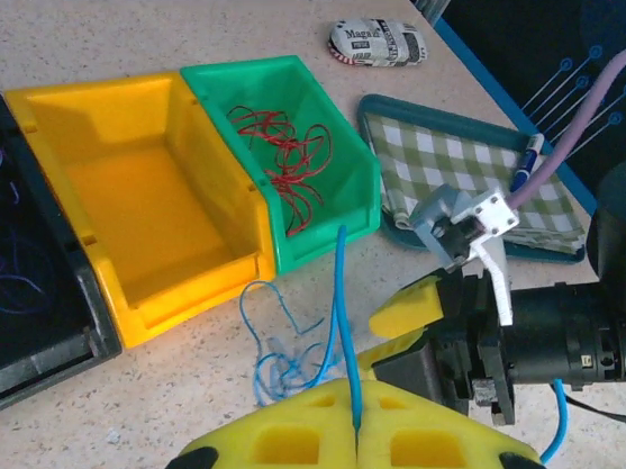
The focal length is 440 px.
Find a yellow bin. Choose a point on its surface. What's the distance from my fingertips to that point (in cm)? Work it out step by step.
Where the fingertips would meet: pixel (356, 404), depth ≈ 9.3 cm
Yellow bin: pixel (166, 215), depth ≈ 36.8 cm
Ahead = object depth - fingertip depth = 36.8 - 9.3 = 27.5 cm
Right of the fingertips ≈ -15.6 cm
Down from the fingertips ≈ -5.8 cm
Total distance = sqrt(ahead^2 + right^2 + down^2) = sqrt(27.5^2 + (-15.6)^2 + (-5.8)^2) = 32.1 cm
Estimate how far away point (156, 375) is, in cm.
30.9
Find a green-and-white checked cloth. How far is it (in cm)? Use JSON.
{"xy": [422, 159], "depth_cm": 53.3}
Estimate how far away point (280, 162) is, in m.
0.436
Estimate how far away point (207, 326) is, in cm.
34.0
